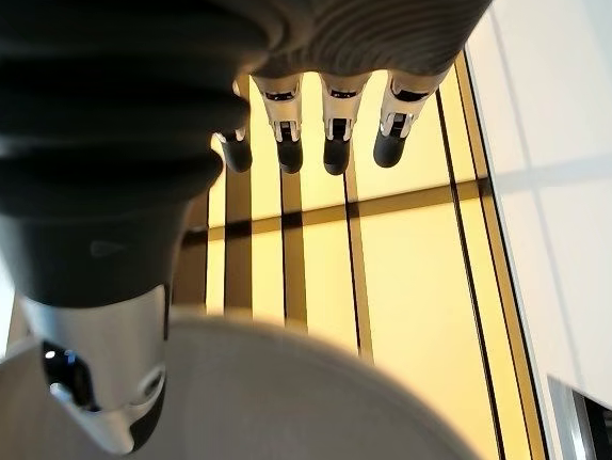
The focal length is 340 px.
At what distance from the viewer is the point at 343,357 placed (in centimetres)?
16.2

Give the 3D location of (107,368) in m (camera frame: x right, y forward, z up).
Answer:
(-0.048, 0.078, -0.034)

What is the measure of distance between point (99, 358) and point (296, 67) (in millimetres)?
86

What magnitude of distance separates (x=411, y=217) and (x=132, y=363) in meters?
0.67

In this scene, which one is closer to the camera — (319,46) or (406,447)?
(319,46)

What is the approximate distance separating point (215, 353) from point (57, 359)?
102 millimetres

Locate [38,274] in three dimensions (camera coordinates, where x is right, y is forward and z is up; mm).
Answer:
(-52, 63, -9)

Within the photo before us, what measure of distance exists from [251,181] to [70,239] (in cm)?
82.2

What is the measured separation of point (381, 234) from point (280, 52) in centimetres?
66.0

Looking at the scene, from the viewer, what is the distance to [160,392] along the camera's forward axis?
0.10m

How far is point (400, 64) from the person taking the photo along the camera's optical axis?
9.1cm

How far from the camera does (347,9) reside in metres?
0.07

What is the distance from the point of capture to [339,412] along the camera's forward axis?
16.9cm

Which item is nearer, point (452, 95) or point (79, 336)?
point (79, 336)

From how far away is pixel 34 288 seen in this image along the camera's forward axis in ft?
0.21

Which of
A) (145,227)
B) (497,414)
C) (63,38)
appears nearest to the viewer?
(63,38)

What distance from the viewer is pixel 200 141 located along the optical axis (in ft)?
0.22

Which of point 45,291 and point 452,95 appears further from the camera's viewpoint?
point 452,95

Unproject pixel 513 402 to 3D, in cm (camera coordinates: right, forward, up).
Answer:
(34.1, 55.1, -28.5)

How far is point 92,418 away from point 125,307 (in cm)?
3.9

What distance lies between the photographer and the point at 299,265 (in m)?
0.77

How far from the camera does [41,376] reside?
0.17m

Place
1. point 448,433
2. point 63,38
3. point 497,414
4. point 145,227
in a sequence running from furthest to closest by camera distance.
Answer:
point 497,414
point 448,433
point 145,227
point 63,38
